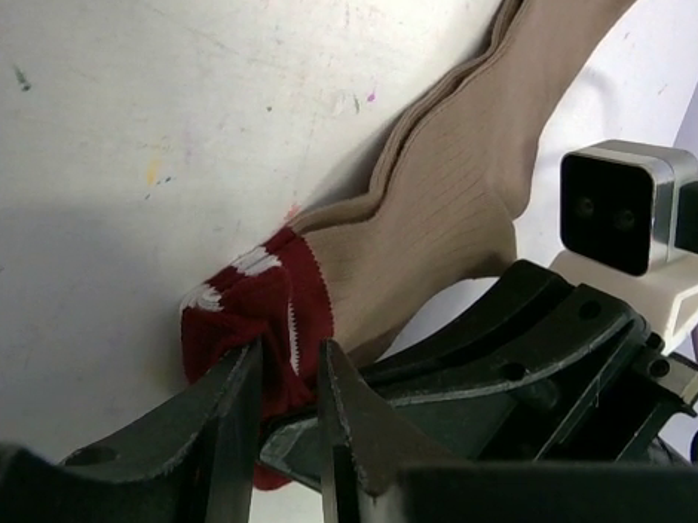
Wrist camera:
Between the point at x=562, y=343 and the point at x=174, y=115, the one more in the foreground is the point at x=174, y=115.
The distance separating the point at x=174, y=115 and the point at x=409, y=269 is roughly 11 cm.
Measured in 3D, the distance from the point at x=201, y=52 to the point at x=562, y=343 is 14 cm.
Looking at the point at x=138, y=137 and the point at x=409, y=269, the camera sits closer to the point at x=138, y=137.
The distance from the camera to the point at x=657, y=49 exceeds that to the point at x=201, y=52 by 27 cm.
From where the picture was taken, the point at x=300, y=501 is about 22 cm away.
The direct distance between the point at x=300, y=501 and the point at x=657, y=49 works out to 36 cm.
